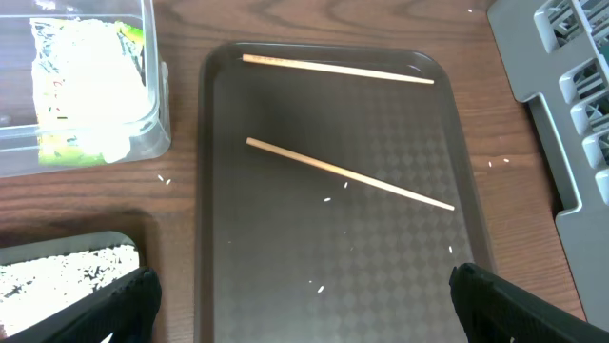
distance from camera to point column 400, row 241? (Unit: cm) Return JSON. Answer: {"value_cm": 32.8}
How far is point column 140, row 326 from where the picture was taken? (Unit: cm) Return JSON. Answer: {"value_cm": 8.5}
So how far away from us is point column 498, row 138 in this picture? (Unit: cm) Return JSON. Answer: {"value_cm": 39.5}
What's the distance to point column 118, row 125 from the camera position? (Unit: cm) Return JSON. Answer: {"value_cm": 22.5}
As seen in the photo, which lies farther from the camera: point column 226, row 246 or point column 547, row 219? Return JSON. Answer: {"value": "point column 547, row 219"}
